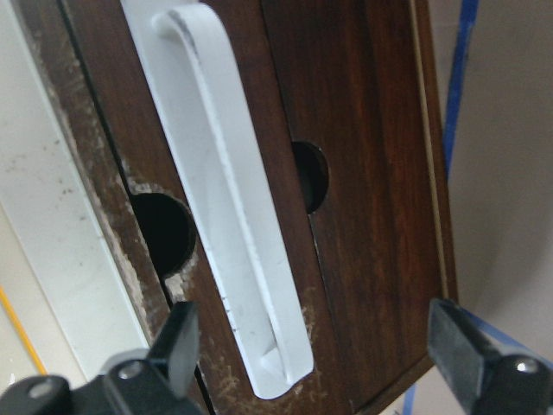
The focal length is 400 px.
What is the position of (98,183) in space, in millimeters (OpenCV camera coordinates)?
(-70, -8, 153)

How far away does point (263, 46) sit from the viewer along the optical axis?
183mm

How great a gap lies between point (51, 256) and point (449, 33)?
0.230 m

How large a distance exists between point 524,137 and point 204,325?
19.5 cm

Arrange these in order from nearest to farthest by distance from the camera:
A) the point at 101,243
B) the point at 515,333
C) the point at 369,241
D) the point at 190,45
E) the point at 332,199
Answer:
the point at 190,45 → the point at 101,243 → the point at 332,199 → the point at 369,241 → the point at 515,333

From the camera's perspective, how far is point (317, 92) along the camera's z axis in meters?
0.203

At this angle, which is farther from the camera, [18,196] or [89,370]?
[89,370]

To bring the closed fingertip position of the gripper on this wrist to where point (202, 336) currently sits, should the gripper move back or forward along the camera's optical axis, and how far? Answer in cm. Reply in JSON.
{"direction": "forward", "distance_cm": 2.6}

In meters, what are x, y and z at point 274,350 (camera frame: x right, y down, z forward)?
(-0.005, 0.071, 0.199)

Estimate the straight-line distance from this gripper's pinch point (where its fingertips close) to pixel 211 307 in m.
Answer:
0.052

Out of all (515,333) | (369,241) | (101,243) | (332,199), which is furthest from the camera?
(515,333)

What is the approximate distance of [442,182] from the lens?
26.5 centimetres

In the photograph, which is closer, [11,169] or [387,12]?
[11,169]

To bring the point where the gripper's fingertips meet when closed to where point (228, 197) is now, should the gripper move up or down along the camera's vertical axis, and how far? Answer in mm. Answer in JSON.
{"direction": "up", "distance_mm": 42}

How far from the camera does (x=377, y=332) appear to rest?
255mm

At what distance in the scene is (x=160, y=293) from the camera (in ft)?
0.564

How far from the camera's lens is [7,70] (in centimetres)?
13.7

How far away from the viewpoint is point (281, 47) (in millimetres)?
189

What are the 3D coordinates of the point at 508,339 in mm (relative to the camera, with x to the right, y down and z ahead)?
(156, 92, 280)

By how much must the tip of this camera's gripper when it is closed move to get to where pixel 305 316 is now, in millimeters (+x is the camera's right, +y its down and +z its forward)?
(0, 22, 61)

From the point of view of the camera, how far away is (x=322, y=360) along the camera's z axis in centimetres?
23.2

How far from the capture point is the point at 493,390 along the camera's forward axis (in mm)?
84

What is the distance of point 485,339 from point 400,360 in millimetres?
174

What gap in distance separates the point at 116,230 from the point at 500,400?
0.452 ft

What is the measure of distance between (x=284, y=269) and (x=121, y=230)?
2.62 inches

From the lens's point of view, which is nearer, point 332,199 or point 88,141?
point 88,141

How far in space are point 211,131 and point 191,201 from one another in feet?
0.125
